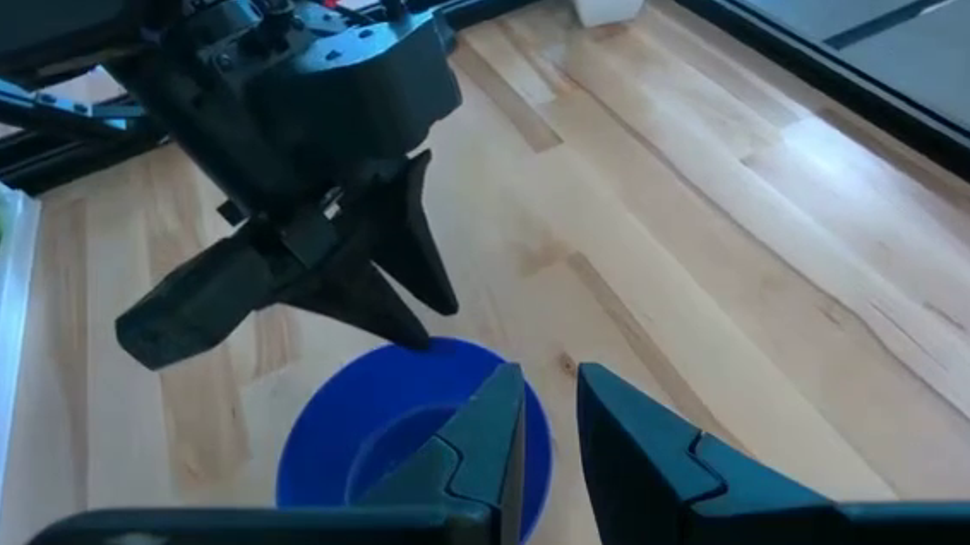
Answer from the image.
What is the fingertip distance to the blue bowl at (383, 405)? -> Around 191 millimeters
